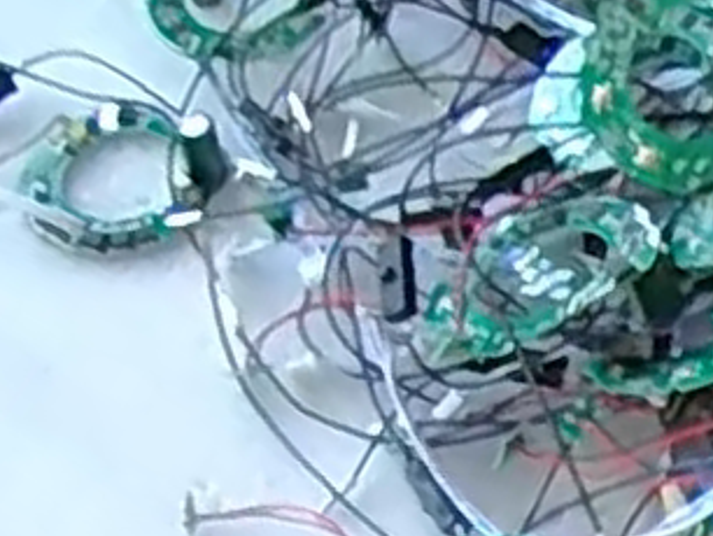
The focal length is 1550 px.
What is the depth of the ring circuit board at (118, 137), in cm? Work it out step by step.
Edges: (19, 178), (230, 178)
Real size ≈ 6.7 cm
Apparent size = 230 - 19 = 211 px
Depth = focal length * real size / apparent size = 1550 * 6.7 / 211 = 49.2 cm
